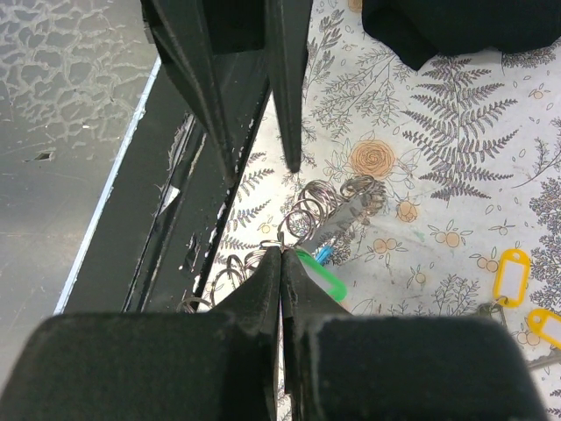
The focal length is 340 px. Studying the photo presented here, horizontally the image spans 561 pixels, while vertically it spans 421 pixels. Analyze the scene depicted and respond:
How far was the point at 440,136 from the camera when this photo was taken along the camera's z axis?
12.24 inches

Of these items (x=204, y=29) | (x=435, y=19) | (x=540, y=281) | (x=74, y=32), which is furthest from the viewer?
(x=74, y=32)

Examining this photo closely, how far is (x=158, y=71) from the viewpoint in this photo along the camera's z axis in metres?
0.37

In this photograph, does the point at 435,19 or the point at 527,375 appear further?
the point at 435,19

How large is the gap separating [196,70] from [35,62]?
38.9 centimetres

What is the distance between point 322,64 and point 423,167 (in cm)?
14.5

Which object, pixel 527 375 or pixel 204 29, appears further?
pixel 204 29

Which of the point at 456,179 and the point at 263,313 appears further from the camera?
the point at 456,179

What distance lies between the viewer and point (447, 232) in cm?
29.2

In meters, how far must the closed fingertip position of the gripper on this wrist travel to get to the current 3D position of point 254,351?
0.10

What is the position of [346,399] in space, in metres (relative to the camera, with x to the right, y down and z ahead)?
(0.005, 0.016, 0.029)

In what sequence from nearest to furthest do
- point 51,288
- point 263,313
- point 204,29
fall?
point 263,313 → point 204,29 → point 51,288

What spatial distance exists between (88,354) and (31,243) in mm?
391

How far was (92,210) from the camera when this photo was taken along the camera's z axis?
1.119ft

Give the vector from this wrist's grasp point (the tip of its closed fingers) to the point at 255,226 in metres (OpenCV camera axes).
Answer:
(-0.025, -0.007, 0.168)

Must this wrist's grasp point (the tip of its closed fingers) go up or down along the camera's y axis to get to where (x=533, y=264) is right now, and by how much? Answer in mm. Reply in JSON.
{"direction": "down", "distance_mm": 22}

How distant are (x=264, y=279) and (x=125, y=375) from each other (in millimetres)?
75

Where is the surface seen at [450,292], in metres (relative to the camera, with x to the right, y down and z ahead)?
(0.138, 0.064, 0.281)

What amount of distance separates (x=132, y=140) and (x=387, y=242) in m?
0.27

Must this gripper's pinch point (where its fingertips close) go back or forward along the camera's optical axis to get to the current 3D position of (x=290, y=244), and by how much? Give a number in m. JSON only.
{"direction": "forward", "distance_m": 0.160}

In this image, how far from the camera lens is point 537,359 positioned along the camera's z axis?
0.26m

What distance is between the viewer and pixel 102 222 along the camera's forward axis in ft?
1.10

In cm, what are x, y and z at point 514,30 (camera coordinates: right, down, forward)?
(19.9, -15.8, 29.1)

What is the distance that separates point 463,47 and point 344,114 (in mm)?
118

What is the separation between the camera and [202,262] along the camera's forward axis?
12.44 inches

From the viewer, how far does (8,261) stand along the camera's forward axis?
343mm

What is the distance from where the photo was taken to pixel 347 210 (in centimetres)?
30.8
